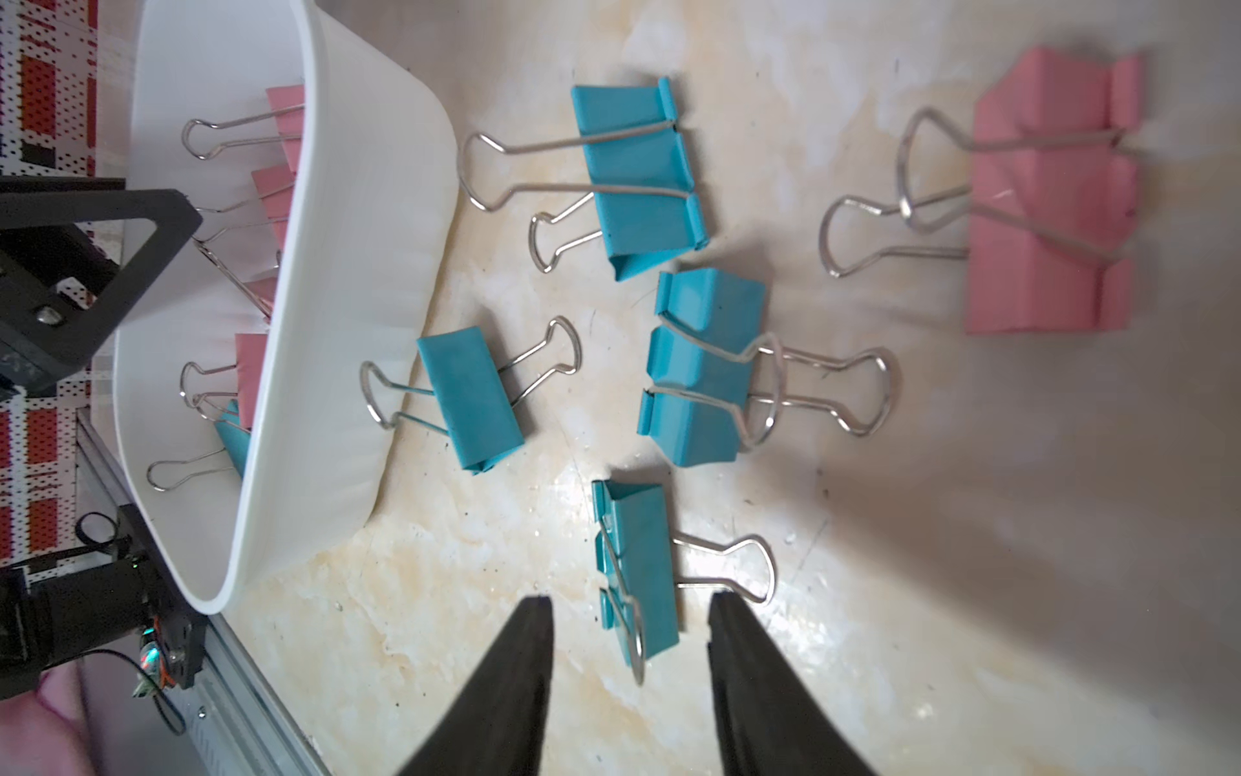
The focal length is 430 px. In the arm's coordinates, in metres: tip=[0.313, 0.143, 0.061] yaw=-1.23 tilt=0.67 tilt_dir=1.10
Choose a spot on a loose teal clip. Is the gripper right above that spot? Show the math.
Loose teal clip: at (638, 564)
Spot straight below the gripper: (706, 549)
Error right in the picture ≈ -0.017 m
Error up in the picture ≈ -0.003 m
Picture right, in the arm's axes = (cos(yaw), sin(yaw)) = (cos(-1.23), sin(-1.23)) = (0.334, -0.942)
Picture up, in the arm's axes = (-sin(yaw), cos(yaw)) = (0.942, 0.334)
Move = error right × picture right + error up × picture up = -0.017 × (0.334, -0.942) + (-0.003) × (0.942, 0.334) = (-0.009, 0.015) m
New position = tip + move = (0.313, 0.143) + (-0.009, 0.015) = (0.304, 0.158) m
Length of the move = √((-0.009)² + 0.015²) = 0.017 m
Lined up (within 0.02 m)? 0.017 < 0.02, so yes
